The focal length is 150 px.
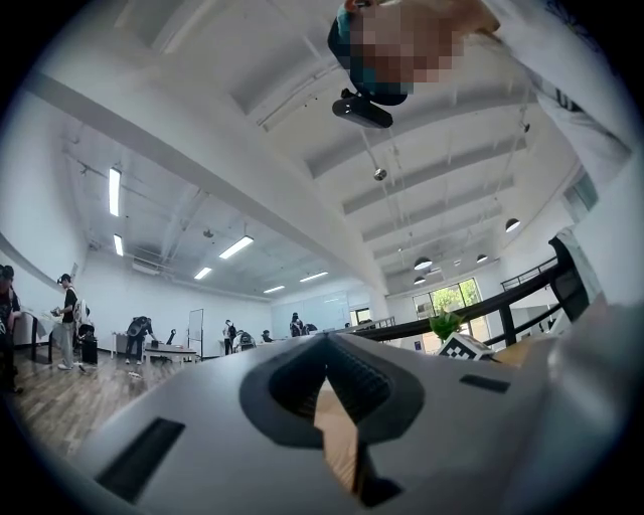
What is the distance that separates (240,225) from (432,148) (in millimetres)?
4691

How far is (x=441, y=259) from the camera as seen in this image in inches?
233.98

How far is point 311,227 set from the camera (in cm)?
199.4

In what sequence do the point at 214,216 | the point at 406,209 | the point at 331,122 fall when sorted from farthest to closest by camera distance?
1. the point at 406,209
2. the point at 214,216
3. the point at 331,122

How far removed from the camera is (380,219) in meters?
4.30

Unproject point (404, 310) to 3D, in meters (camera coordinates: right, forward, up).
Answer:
(3.640, 6.044, -2.338)

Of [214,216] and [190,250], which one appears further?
[190,250]

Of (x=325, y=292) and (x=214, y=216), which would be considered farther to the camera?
(x=325, y=292)

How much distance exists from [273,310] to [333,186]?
19.342 ft

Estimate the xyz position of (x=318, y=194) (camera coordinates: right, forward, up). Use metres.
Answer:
(-0.059, 2.627, 1.144)

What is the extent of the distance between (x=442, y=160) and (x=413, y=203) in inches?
54.94

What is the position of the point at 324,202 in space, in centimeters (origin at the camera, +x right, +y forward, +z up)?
(5.3, 278.3, 104.7)

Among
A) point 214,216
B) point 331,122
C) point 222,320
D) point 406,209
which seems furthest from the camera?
point 222,320

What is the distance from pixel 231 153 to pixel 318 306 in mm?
5826

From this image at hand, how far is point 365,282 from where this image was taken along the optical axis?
4384 millimetres

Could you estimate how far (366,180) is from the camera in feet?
9.88

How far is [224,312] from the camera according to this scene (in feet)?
18.07

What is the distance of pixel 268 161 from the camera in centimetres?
155.7

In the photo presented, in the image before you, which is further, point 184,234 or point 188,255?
point 188,255

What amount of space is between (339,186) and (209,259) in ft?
15.95

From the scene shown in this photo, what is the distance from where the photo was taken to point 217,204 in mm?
2783

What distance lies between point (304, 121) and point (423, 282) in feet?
23.39

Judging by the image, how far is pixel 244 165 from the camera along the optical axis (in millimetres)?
1200
